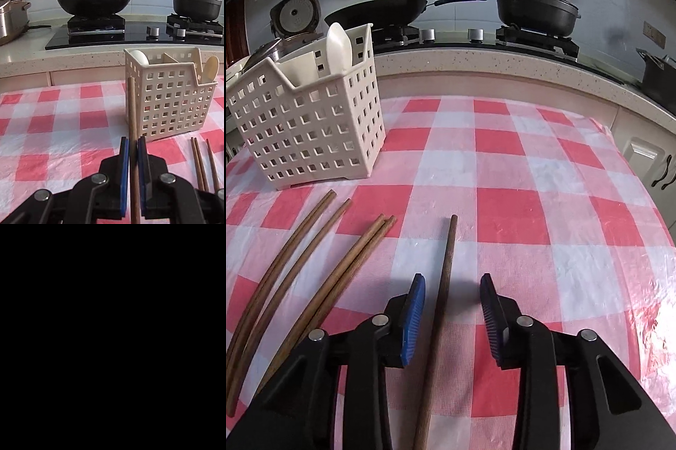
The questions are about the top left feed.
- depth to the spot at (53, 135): 35 cm
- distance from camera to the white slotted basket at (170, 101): 28 cm
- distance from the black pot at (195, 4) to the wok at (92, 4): 42 cm
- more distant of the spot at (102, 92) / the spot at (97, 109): the spot at (102, 92)
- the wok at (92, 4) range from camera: 57 cm
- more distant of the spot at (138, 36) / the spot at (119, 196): the spot at (138, 36)
